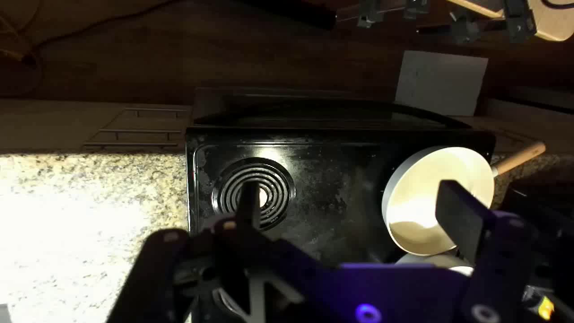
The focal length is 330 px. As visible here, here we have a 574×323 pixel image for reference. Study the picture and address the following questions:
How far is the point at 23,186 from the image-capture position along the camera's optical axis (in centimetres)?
66.9

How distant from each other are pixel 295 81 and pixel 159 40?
64.0cm

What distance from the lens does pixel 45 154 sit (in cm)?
66.0

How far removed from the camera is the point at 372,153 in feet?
2.585

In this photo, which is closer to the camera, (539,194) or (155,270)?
(155,270)

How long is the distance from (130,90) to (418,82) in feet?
4.492

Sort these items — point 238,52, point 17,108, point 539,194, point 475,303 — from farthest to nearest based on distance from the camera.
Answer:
point 238,52
point 17,108
point 539,194
point 475,303

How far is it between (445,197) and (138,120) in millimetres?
1052

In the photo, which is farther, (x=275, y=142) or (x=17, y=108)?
(x=17, y=108)

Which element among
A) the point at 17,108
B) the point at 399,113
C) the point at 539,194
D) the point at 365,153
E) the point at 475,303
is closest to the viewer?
the point at 475,303

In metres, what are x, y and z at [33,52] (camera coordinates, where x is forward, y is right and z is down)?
(1.322, -1.026, -0.440)

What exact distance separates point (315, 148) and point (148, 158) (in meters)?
0.364

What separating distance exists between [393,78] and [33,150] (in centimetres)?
159.6

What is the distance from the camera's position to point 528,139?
1210mm

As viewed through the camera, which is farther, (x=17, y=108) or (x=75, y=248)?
(x=17, y=108)

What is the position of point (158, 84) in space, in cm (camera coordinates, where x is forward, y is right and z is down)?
(146.7, -58.4, -34.9)

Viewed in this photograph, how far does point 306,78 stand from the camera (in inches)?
64.86

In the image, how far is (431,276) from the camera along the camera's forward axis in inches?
3.73

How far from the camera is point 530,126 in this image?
1502 mm

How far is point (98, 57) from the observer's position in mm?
1381

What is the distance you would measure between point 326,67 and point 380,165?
98.2cm

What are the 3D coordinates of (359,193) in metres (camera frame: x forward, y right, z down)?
(0.815, 0.174, 0.076)

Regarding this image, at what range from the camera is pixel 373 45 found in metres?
1.682
